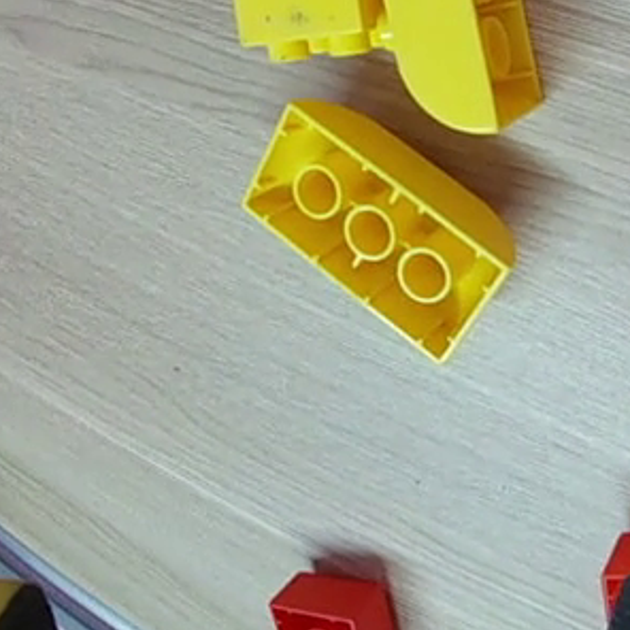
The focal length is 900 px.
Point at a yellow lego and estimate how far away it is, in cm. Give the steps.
Position in the image: (394, 230)
Endpoints: (274, 134), (484, 301)
Span in pixels = √((484 - 274)² + (301 - 134)²) = 268 px
Real span ≈ 6.2 cm
Distance from the camera = focal length · real span / span in pixels = 900 · 6.2 / 268 = 20.8 cm
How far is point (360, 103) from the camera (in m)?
0.224
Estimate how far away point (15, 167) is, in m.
0.302
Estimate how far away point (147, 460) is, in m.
0.305
